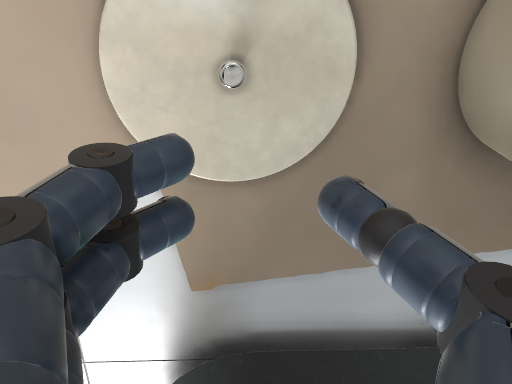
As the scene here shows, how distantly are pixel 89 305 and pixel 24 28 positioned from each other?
0.28 m

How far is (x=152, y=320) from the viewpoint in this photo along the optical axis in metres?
0.45

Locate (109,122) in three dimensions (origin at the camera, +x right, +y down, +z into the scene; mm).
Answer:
(-126, -60, 322)

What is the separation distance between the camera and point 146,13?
267mm

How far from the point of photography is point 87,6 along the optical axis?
0.28 meters

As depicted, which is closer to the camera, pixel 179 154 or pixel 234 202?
pixel 179 154

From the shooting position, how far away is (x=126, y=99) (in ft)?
0.97

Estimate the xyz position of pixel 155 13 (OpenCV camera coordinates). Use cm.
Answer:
(-7.2, -12.8, 26.7)

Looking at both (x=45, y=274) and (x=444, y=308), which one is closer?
(x=45, y=274)

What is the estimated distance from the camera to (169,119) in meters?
0.31

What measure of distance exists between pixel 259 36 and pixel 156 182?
0.684ft

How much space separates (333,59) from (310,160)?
97mm

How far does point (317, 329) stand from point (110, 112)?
36.1cm

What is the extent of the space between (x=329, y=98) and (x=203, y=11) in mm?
119

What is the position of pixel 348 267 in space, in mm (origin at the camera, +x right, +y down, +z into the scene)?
(106, 87, 429)

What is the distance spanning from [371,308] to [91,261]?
0.44m

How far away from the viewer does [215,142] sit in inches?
12.60

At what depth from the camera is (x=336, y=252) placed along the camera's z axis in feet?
1.37

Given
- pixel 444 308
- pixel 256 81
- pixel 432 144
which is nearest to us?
pixel 444 308

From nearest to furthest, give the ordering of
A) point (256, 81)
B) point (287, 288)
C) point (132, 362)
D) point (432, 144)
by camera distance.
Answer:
1. point (256, 81)
2. point (432, 144)
3. point (287, 288)
4. point (132, 362)

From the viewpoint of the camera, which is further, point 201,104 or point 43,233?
point 201,104

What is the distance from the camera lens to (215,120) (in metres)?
0.31

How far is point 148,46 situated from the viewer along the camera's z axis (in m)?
0.28
